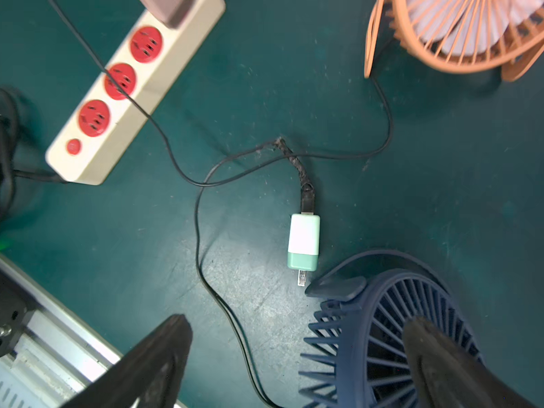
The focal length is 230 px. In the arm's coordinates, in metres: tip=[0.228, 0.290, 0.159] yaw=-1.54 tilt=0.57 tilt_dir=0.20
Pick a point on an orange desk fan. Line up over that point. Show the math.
Orange desk fan: pixel (465, 36)
Spot straight below the gripper: (305, 274)
Gap right in the image ≈ 0.129 m
Gap up in the image ≈ 0.183 m
Image right, in the arm's axes = (cos(yaw), sin(yaw)) = (cos(-1.54), sin(-1.54)) = (0.031, -1.000)
Image up, in the arm's axes = (-sin(yaw), cos(yaw)) = (1.000, 0.031)
Move = gap right * image right + gap up * image up = 0.129 * (0.031, -1.000) + 0.183 * (1.000, 0.031) = (0.187, -0.123) m
Target = tip + move = (0.228, 0.290) + (0.187, -0.123) = (0.415, 0.167) m
Distance to move = sqrt(0.187^2 + (-0.123)^2) = 0.224 m
Already lined up (within 0.02 m)? 0.224 >= 0.02, so no
